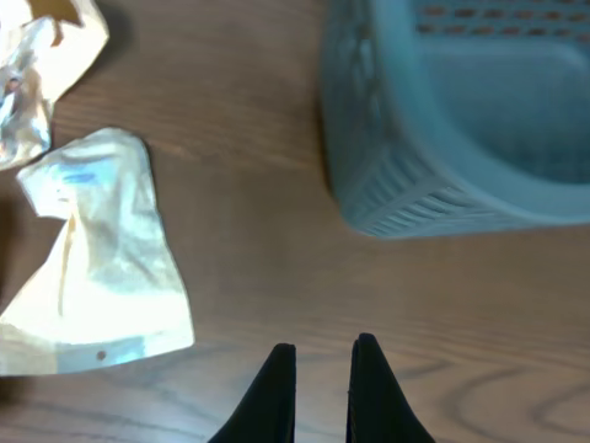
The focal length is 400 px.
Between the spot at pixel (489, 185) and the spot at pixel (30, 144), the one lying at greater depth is the spot at pixel (30, 144).
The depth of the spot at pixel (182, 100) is 44 centimeters.
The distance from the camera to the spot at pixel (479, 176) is 15 centimeters.
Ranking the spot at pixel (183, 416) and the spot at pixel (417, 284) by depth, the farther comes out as the spot at pixel (417, 284).
